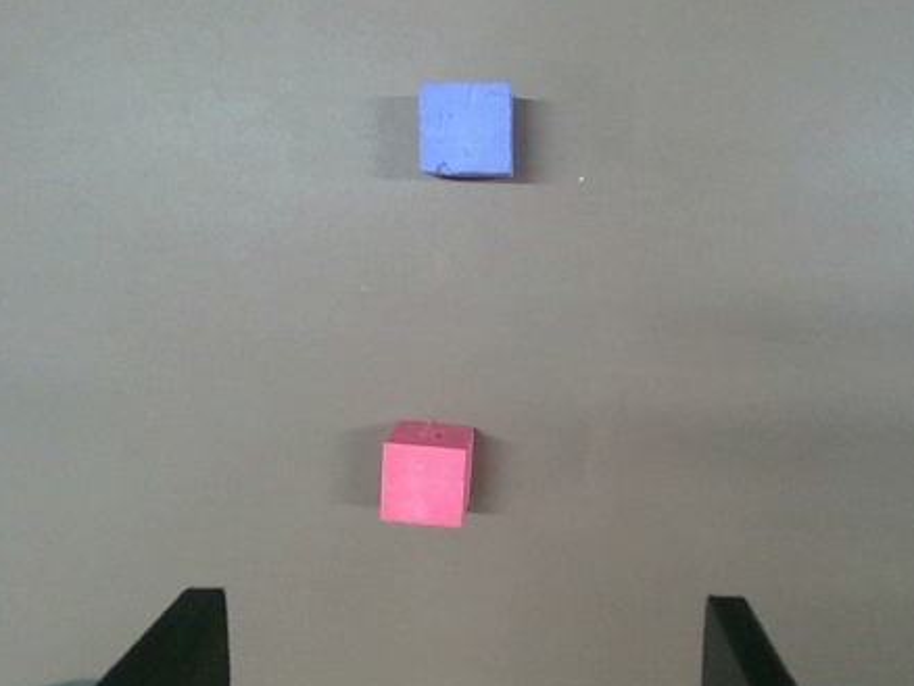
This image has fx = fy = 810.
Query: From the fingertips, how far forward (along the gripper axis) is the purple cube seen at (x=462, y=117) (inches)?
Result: 15.4 in
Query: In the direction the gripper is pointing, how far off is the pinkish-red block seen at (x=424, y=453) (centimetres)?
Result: 40.8 cm
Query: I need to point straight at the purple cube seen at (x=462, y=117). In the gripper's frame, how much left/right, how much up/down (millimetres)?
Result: left 27 mm, up 174 mm
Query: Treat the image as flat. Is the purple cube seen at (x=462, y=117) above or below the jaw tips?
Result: above
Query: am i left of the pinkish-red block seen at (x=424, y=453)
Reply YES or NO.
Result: NO
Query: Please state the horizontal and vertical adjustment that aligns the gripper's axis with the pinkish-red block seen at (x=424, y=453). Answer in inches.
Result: left 2.2 in, down 2.2 in
